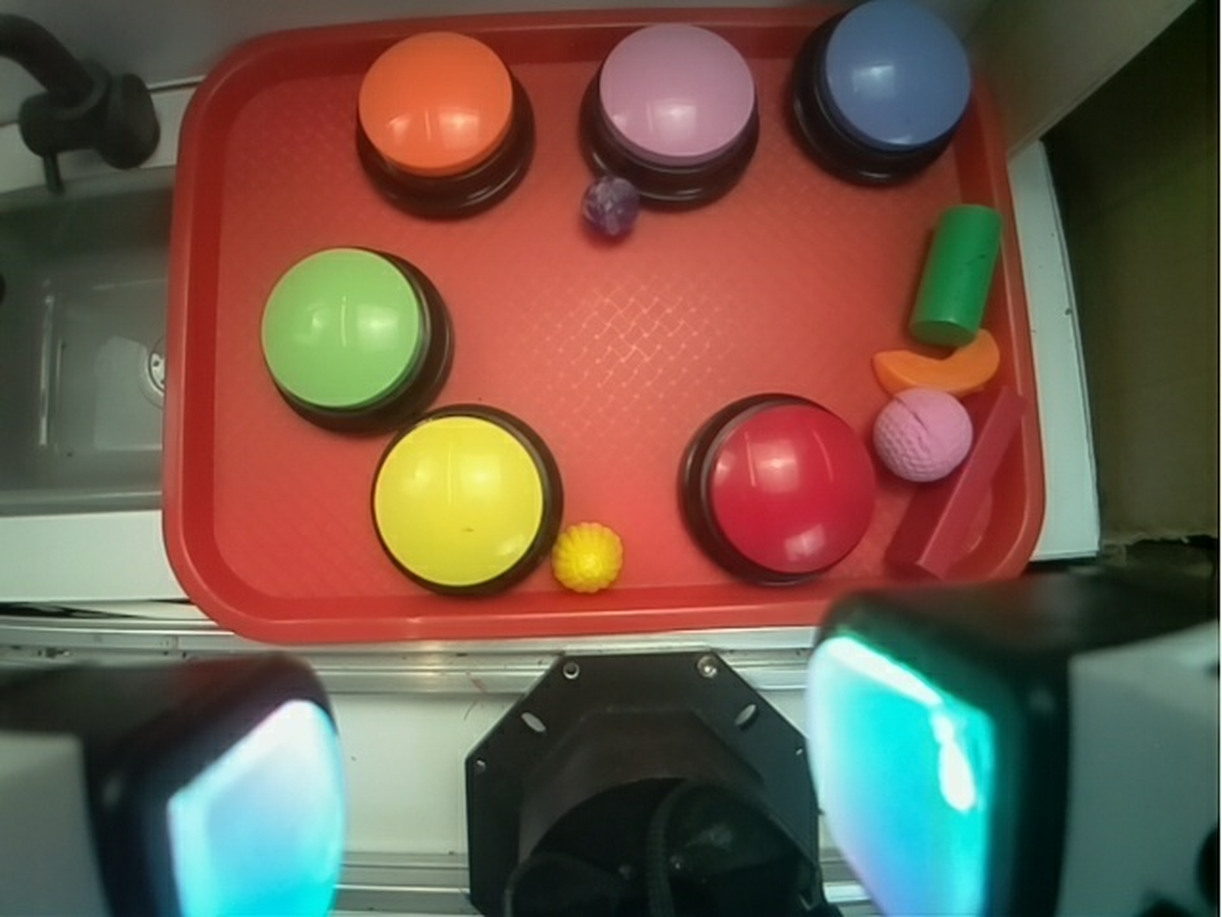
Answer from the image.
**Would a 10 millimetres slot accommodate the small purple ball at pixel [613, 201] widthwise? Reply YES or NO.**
NO

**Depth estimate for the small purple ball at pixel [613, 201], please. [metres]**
0.278 metres

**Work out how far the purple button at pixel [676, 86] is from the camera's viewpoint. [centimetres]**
27.4 centimetres

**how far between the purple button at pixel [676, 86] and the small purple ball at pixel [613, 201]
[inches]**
2.3 inches

